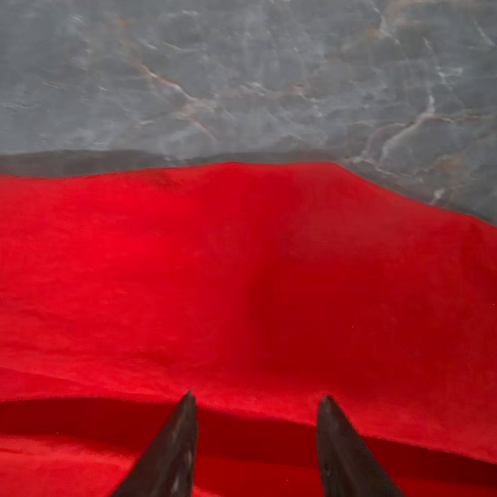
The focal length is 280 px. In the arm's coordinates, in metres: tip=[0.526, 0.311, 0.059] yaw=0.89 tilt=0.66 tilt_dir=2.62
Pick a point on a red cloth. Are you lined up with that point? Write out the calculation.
Red cloth: pixel (267, 287)
Spot straight below the gripper: (266, 379)
Error right in the image: about 0.001 m
Error up in the image: about 0.039 m
Image right, in the arm's axes = (cos(yaw), sin(yaw)) = (cos(0.89), sin(0.89)) = (0.629, 0.777)
Image up, in the arm's axes = (-sin(yaw), cos(yaw)) = (-0.777, 0.629)
Move = error right * image right + error up * image up = 0.001 * (0.629, 0.777) + 0.039 * (-0.777, 0.629) = (-0.030, 0.025) m
Target = tip + move = (0.526, 0.311) + (-0.030, 0.025) = (0.496, 0.336) m
Distance to move = sqrt((-0.030)^2 + 0.025^2) = 0.039 m
Lined up (within 0.02 m)? 0.039 >= 0.02, so no
